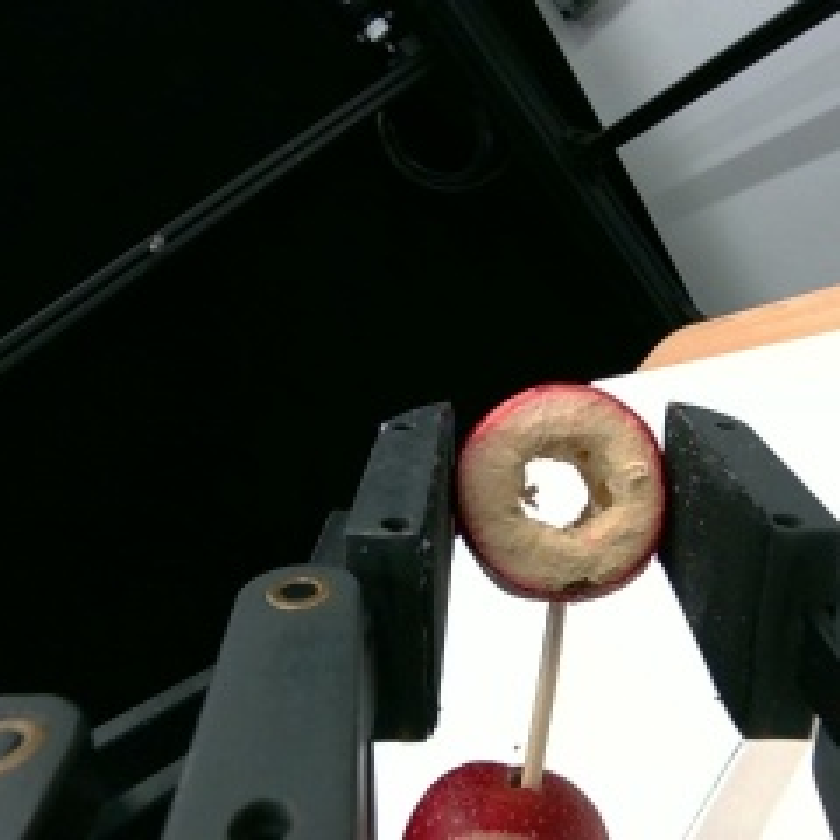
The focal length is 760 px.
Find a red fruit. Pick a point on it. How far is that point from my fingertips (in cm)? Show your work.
Where the fingertips would meet: pixel (555, 463), depth ≈ 11.2 cm
Red fruit: pixel (477, 806), depth ≈ 10.4 cm
Ahead = object depth - fingertip depth = 10.4 - 11.2 = -0.8 cm
Right of the fingertips ≈ -1.1 cm
Down from the fingertips ≈ 4.7 cm
Total distance = √(ahead² + right² + down²) = √((-0.8)² + (-1.1)² + 4.7²) = 4.9 cm
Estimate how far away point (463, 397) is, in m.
1.313
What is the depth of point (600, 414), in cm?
8.3
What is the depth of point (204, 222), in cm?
109.4
